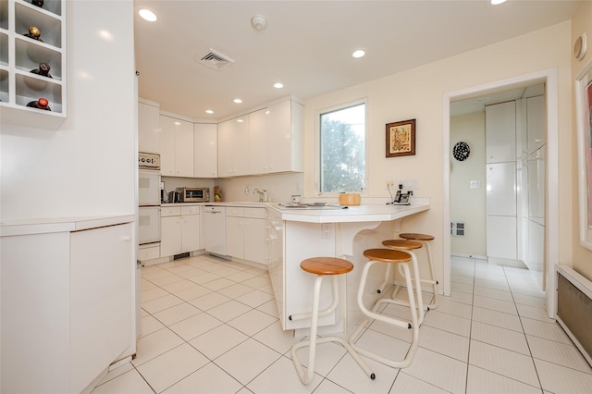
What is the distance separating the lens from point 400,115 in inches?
110

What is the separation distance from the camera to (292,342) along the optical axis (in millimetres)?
1680

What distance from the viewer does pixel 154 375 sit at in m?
1.37

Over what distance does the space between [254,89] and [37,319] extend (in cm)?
307

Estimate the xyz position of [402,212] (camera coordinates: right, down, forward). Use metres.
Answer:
(0.77, 0.11, 1.67)

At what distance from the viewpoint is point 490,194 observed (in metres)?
3.61

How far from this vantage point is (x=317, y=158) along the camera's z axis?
3.57 m

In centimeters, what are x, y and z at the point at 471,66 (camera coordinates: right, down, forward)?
(179, -134, 237)

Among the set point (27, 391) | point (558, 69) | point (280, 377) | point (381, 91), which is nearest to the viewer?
point (27, 391)

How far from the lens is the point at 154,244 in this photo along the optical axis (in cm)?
360

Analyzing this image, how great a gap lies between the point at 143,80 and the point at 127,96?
185 centimetres

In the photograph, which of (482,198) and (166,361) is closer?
(166,361)

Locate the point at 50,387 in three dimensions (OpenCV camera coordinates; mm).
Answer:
(-1053, 815, 994)

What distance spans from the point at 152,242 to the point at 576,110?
193 inches

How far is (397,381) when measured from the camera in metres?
1.31

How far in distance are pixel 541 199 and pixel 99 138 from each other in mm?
4152

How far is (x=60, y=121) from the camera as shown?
121cm

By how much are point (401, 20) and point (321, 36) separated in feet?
2.25

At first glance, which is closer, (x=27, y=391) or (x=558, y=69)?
(x=27, y=391)

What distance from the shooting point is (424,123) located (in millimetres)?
2637

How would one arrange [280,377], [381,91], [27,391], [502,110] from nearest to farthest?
[27,391], [280,377], [381,91], [502,110]

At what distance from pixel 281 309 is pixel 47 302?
1.27 metres

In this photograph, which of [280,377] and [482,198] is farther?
[482,198]
